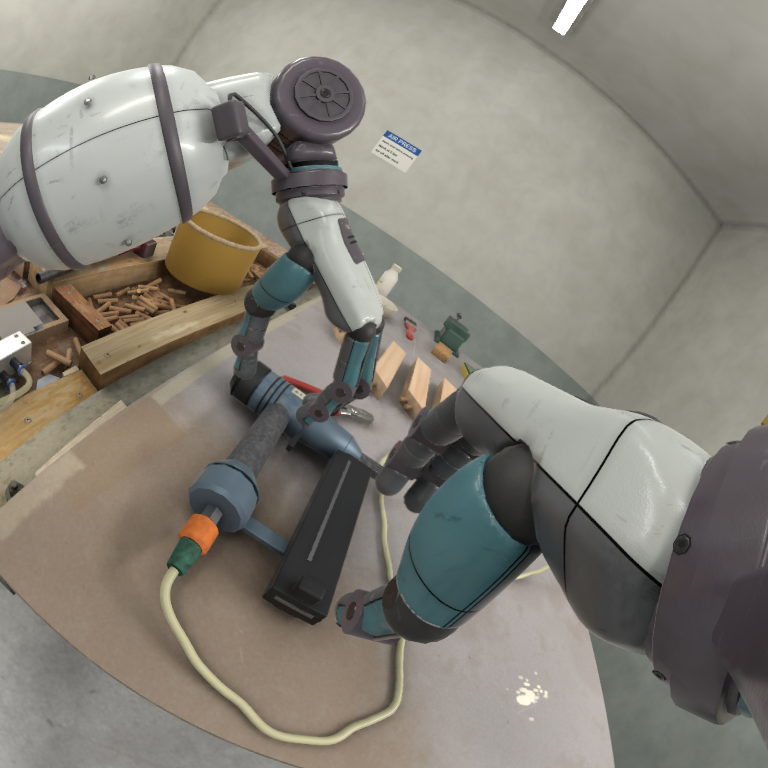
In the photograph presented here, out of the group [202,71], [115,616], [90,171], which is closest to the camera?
[90,171]

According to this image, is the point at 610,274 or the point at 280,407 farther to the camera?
the point at 610,274

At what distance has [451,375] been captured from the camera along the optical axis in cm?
117.1

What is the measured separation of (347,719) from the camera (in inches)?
8.50

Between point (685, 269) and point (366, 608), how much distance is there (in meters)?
3.356

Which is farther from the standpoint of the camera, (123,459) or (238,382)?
(238,382)

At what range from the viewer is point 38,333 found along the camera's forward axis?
345 millimetres

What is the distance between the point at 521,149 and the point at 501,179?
290 millimetres

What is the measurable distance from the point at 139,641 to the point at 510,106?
9.883ft

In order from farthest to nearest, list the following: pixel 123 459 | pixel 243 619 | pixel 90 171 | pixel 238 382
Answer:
pixel 238 382, pixel 123 459, pixel 243 619, pixel 90 171

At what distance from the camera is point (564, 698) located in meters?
0.331

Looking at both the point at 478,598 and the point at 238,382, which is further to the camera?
the point at 238,382

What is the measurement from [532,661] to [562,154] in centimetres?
284.4

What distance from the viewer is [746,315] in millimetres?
1433

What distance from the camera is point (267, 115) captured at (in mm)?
205

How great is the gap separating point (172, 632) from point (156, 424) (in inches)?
8.99

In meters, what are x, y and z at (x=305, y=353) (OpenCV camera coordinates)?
(-0.153, -0.059, 0.694)

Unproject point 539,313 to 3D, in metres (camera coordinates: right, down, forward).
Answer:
(1.166, -0.529, 2.516)

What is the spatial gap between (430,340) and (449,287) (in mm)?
1329

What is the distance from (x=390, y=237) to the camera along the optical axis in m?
2.466

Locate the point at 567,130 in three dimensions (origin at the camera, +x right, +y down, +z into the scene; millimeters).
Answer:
(1333, -1842, 1945)

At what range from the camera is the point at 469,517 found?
0.091 m

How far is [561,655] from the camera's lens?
405 mm
